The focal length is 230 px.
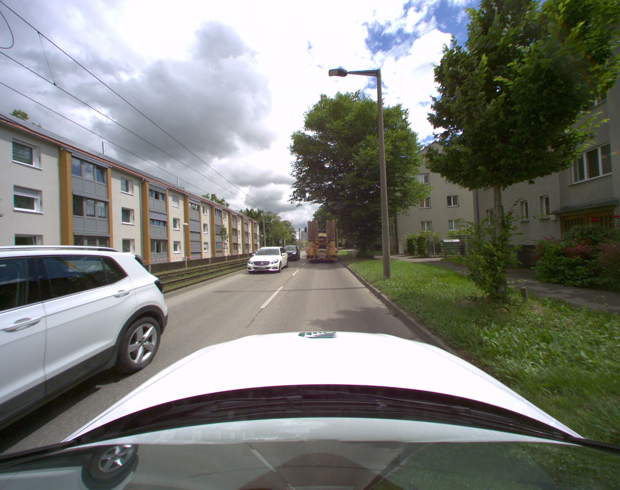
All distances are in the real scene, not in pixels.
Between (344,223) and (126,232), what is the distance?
19544 millimetres

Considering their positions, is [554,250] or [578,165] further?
[578,165]

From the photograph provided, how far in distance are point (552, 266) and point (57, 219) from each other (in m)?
25.0

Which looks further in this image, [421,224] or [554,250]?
[421,224]

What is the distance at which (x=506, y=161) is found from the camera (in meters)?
3.77

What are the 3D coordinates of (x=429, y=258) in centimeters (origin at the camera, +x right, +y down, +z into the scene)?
(894, 115, 1795)

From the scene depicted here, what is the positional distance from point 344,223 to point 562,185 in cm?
1337

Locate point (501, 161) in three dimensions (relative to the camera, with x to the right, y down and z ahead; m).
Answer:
(3.04, -1.31, 3.76)

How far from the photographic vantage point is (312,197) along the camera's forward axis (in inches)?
774

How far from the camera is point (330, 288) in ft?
26.6

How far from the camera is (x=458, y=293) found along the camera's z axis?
511 centimetres

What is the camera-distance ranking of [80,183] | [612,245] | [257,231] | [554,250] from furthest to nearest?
[257,231] > [80,183] > [554,250] > [612,245]

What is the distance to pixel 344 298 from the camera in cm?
653

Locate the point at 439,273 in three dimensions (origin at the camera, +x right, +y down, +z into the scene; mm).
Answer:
(4427, 1058, 8214)

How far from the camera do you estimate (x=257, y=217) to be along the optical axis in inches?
2549

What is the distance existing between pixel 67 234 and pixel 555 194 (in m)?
26.9

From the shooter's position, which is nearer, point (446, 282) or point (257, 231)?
point (446, 282)

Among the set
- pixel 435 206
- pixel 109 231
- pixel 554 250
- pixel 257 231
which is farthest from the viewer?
pixel 257 231

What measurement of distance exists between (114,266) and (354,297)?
5.44m

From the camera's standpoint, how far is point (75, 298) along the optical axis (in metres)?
2.22

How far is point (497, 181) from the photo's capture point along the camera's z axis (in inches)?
165

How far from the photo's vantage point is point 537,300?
4617mm

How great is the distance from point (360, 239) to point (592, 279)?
15595mm
